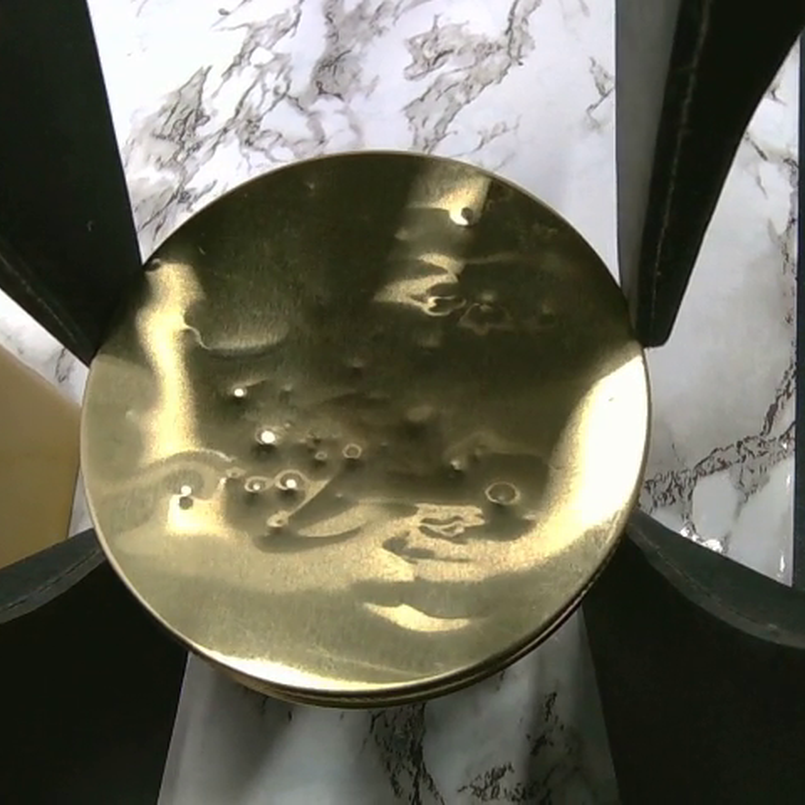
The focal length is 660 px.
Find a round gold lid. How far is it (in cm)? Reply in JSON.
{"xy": [366, 411], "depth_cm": 9.2}
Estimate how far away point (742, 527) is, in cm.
14.7
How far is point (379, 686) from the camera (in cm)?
7.9
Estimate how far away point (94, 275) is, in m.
0.097
